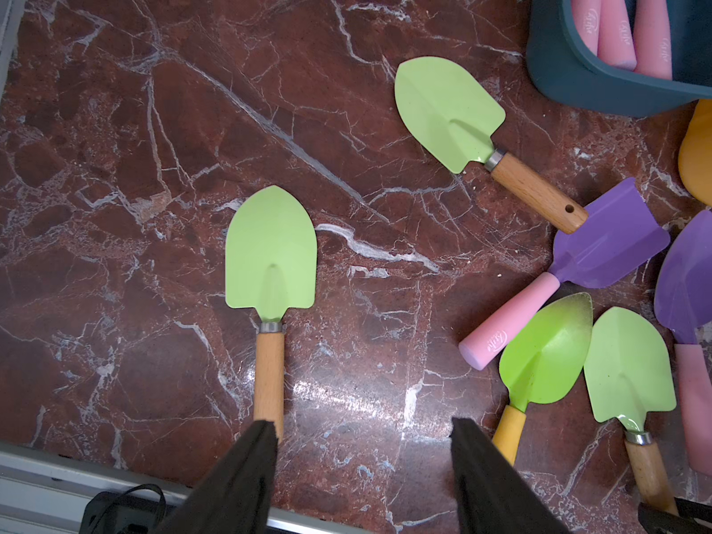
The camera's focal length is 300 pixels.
Query: A lid slides in horizontally and hides the purple shovel at column 691, row 295 only after hiding the green shovel at column 270, row 249. From which side of the image does it enter: right or left?
Result: Left
Query: Which side should I shove the purple shovel at column 691, row 295 from, right or left, so it slides out of the frame across the closer side edge?
Result: Left
